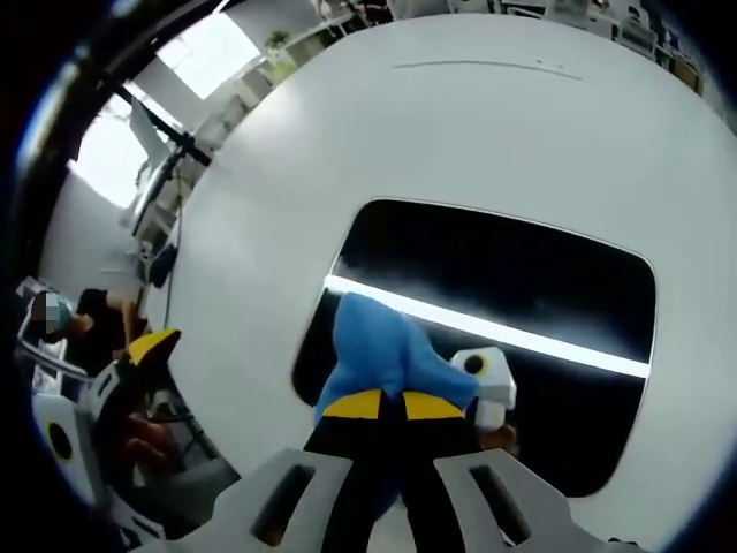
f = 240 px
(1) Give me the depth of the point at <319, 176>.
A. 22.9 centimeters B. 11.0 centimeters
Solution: A.
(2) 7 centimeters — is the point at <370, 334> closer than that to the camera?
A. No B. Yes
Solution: A.
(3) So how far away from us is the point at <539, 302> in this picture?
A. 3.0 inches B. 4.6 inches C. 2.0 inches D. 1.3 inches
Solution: B.
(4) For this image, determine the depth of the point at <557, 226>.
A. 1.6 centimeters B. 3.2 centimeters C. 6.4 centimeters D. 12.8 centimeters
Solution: D.
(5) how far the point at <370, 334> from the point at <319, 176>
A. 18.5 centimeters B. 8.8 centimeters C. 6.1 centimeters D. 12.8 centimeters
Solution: A.
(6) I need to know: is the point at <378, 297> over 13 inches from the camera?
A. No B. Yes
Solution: A.
